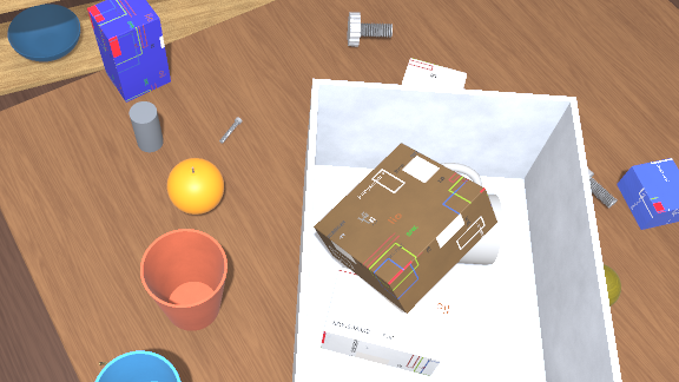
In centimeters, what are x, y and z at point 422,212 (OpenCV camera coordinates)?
(8.5, 2.3, 74.5)

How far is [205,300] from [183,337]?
0.115 m

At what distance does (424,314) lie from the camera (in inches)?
31.47

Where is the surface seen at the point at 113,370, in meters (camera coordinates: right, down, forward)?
(-0.229, 0.182, 0.711)

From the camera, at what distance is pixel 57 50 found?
6.062 ft

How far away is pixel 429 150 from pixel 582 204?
0.710 feet

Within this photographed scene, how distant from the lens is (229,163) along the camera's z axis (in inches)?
37.43

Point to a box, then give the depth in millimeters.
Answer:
[407,225], 742 millimeters

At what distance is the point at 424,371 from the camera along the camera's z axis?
0.815m

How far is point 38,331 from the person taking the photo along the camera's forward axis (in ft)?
4.872

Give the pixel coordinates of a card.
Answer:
[433,76]

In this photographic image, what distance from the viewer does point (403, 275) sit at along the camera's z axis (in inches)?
28.05

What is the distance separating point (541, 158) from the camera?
913mm

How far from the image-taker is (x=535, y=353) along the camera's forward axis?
0.852 metres
